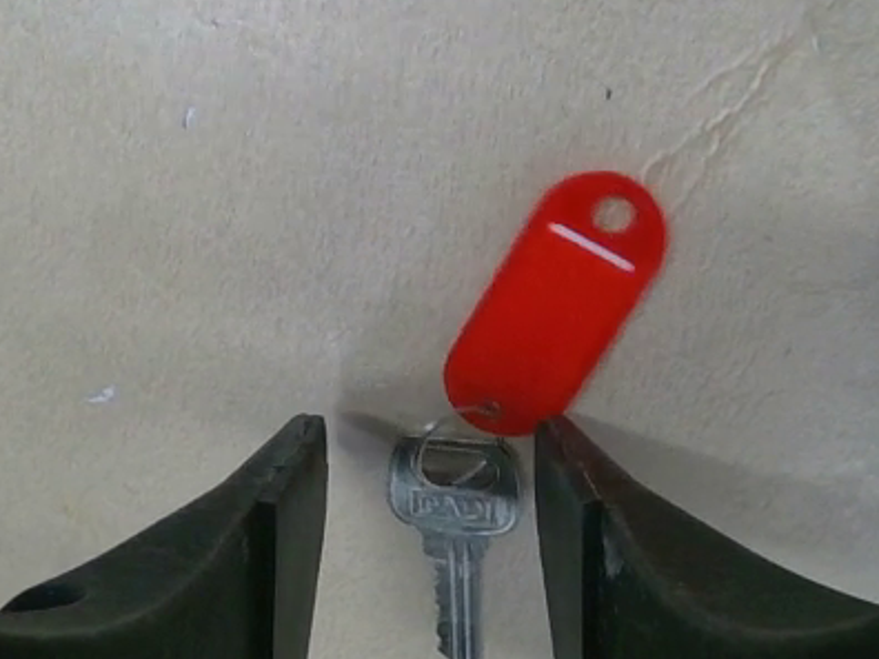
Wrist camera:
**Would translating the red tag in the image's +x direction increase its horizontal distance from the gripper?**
yes

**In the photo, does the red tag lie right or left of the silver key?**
right

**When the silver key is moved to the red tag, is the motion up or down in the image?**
up

